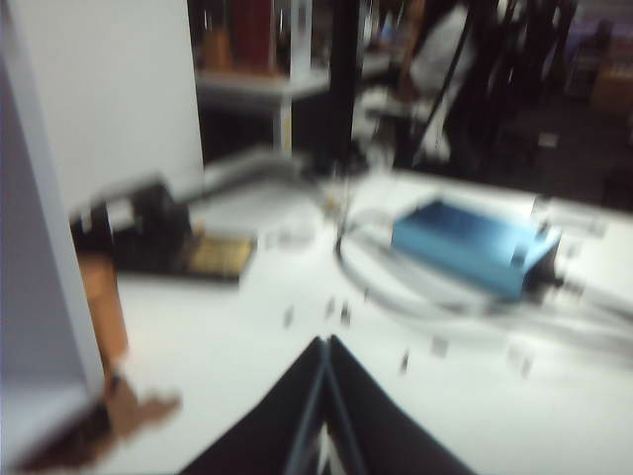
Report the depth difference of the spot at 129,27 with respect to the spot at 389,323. 0.134 meters.
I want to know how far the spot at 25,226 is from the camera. 0.231 meters.
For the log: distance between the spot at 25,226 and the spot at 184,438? 0.159 meters.
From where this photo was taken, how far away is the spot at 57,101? 0.470 meters.
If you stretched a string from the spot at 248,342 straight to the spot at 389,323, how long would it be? 0.119 meters.
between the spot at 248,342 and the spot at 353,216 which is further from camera The spot at 353,216.
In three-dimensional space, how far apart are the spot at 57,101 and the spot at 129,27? 0.124 meters.
